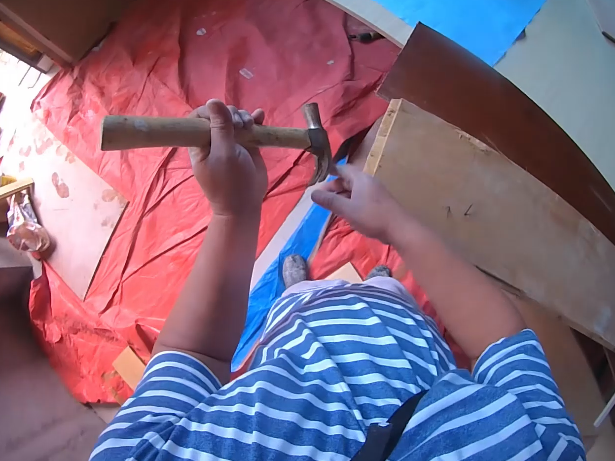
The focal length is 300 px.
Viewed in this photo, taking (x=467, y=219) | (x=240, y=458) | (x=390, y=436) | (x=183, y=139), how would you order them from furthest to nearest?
1. (x=467, y=219)
2. (x=183, y=139)
3. (x=390, y=436)
4. (x=240, y=458)

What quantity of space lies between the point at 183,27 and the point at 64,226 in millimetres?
1464

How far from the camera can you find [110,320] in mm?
1372

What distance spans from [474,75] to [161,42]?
1782mm

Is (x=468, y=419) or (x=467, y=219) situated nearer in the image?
(x=468, y=419)

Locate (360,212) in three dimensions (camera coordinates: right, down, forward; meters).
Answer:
(0.066, -0.022, 0.368)

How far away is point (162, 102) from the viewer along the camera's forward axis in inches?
55.62

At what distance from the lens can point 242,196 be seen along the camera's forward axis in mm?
308

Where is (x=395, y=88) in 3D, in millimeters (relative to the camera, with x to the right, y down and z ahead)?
(185, -289, 555)

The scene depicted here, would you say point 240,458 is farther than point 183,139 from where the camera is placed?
No

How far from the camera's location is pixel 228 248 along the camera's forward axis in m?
0.331

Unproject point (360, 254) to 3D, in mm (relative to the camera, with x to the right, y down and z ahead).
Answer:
(247, 110, 1392)

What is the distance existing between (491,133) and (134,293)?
1.703 m

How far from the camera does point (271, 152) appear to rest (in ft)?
4.744

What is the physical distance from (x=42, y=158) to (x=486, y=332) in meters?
2.453

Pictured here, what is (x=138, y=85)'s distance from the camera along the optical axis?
144.0 cm

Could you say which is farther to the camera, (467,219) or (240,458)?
(467,219)

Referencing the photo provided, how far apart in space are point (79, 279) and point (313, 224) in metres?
1.456

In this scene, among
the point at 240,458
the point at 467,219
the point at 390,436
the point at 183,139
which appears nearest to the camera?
the point at 240,458

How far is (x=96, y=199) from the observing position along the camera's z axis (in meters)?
1.457

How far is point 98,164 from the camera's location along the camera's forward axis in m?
1.463

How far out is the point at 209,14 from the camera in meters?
1.457

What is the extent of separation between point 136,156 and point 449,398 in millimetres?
1706
